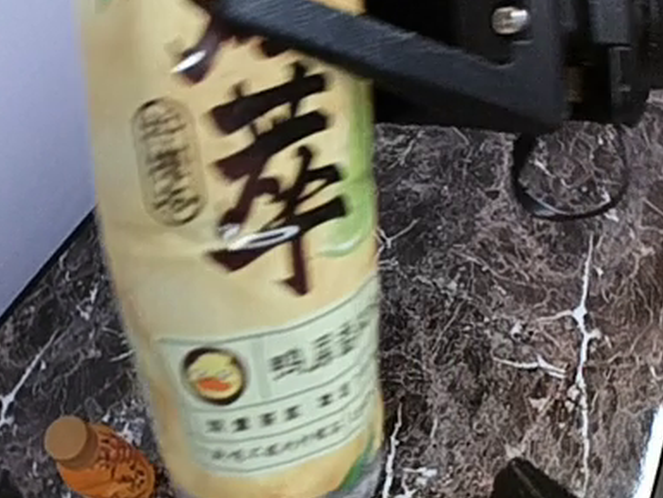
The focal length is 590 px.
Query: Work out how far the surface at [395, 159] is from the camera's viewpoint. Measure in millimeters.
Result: Roughly 719 mm from the viewpoint.
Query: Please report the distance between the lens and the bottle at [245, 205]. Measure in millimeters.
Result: Close to 112 mm.
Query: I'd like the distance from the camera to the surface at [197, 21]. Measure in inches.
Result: 3.8 in.
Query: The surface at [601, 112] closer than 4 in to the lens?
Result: nope
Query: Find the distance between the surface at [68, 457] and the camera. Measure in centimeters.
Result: Estimated at 39.9 cm.
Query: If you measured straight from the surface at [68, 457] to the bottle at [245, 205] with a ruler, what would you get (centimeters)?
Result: It comes to 37.8 cm.
